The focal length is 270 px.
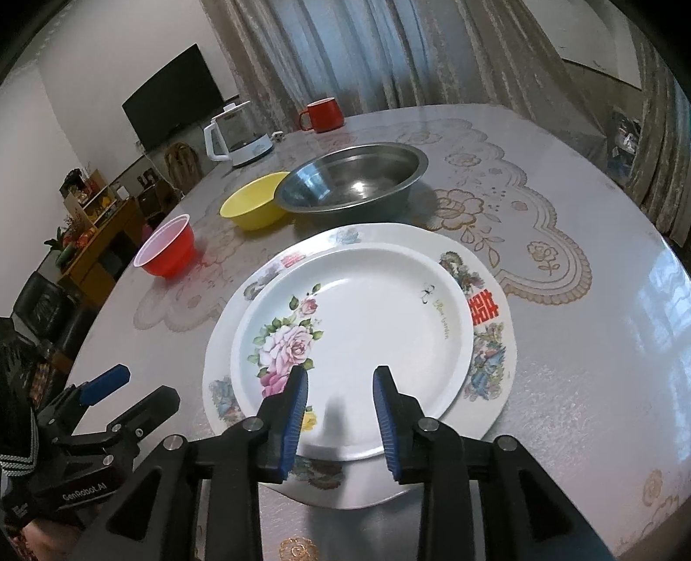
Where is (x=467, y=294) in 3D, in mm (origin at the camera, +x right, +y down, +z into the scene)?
(74, 7, 151)

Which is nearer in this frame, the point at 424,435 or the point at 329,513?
the point at 424,435

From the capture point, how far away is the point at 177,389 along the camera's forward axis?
20.1 cm

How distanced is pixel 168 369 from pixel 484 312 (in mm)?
284

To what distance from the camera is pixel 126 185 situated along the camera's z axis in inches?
80.69

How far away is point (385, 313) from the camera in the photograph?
182mm

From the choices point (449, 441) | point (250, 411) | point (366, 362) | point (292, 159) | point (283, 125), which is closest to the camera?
point (449, 441)

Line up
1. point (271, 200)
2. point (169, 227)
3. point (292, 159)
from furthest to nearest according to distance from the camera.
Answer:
point (292, 159)
point (169, 227)
point (271, 200)

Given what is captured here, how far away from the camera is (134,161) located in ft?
6.159

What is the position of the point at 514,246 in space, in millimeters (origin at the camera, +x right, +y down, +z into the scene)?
(157, -34, 213)

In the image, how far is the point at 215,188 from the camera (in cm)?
59.2

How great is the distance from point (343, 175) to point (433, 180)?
12.1 centimetres

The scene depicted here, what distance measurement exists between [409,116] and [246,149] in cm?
43.0

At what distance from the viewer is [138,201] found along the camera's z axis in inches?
81.70

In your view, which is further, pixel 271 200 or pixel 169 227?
pixel 169 227

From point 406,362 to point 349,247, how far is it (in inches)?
3.87

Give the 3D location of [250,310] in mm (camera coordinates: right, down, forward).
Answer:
(-70, 21, 188)

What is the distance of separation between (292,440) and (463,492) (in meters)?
0.056

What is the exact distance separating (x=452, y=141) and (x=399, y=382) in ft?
1.473

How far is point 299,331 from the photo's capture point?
0.190 metres

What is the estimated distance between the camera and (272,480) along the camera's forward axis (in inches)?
2.30

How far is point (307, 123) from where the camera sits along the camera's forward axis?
0.668 meters

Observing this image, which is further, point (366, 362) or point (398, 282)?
point (398, 282)
